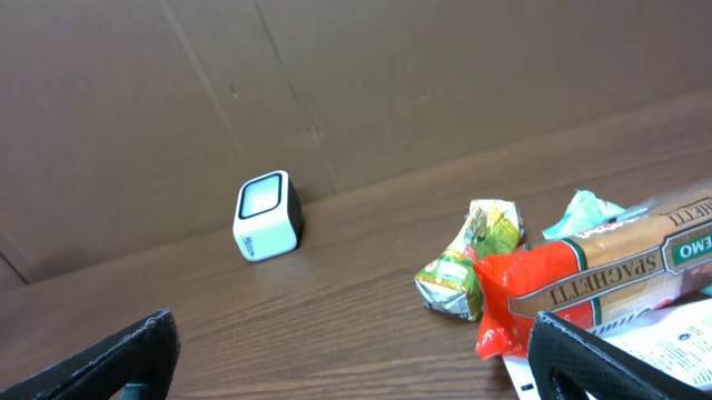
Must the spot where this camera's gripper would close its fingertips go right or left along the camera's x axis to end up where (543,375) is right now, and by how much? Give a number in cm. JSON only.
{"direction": "right", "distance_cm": 4.7}

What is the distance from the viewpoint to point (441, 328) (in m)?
0.317

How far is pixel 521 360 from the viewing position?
235 mm

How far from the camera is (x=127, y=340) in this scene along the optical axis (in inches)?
2.93

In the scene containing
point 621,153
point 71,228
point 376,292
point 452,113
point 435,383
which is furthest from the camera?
point 71,228

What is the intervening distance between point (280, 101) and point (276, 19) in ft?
0.413

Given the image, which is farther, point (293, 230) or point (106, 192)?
point (106, 192)

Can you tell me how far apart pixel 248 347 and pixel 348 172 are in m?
0.353

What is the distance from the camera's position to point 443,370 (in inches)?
11.06

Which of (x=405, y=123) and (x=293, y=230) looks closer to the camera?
(x=293, y=230)

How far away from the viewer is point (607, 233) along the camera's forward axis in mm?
219

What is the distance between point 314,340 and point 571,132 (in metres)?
0.482

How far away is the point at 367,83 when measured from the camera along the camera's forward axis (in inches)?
22.67

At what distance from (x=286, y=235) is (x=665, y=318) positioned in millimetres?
427

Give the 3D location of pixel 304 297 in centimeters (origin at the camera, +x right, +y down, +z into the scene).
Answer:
(-5.8, 11.8, 43.0)

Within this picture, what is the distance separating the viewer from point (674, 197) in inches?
9.52

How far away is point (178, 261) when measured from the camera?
2.169ft

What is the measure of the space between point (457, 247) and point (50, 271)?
101.8 centimetres

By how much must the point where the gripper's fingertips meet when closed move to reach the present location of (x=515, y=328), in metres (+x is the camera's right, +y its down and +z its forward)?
(0.099, 0.044, 0.123)

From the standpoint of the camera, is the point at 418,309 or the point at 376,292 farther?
the point at 376,292

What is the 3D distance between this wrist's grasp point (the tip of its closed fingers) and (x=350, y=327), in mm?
279

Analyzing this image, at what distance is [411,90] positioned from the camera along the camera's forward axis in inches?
22.51

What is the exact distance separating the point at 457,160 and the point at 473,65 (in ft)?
0.500

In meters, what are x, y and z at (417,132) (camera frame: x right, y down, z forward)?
(0.108, -0.109, 0.602)

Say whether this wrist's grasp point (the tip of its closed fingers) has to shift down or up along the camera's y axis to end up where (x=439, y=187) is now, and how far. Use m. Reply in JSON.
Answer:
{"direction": "up", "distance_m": 0.051}

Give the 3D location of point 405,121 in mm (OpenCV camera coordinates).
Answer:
(87, -126, 596)

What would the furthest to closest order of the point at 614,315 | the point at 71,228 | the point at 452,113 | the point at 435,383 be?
1. the point at 71,228
2. the point at 452,113
3. the point at 435,383
4. the point at 614,315
